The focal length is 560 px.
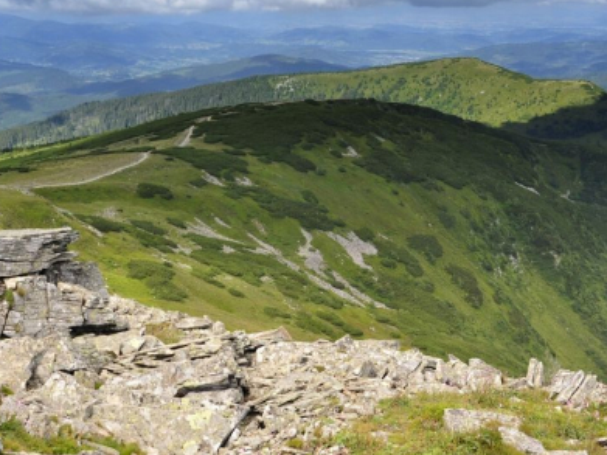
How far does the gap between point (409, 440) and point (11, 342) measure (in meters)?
17.4

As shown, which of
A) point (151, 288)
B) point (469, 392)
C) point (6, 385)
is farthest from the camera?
point (151, 288)

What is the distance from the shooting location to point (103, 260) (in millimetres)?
70973

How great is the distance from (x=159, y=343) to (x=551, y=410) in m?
18.8

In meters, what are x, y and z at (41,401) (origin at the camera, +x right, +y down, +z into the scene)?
(-10.05, 6.67, 20.88)

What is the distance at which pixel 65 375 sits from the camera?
2369cm

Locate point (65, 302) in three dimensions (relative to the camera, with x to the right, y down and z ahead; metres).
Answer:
(-12.95, 4.10, 29.76)

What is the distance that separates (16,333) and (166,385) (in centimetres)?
817

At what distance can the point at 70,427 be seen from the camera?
1947 centimetres

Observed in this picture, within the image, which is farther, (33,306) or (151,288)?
(151,288)

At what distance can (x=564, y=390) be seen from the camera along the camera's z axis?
28881 mm

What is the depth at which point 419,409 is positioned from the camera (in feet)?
78.1

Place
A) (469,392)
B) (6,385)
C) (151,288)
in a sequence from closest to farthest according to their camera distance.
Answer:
(6,385) < (469,392) < (151,288)

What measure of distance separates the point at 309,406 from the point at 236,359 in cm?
656

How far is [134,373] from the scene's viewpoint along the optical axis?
2626 cm

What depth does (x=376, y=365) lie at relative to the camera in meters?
31.6

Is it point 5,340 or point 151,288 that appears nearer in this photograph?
point 5,340

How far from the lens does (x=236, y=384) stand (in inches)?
1053

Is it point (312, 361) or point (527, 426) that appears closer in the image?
point (527, 426)

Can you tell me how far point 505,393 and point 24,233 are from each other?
87.2 feet

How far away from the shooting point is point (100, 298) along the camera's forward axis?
106ft

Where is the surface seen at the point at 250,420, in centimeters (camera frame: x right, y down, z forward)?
(-231, 828, 2407)

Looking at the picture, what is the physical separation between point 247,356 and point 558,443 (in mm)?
16200
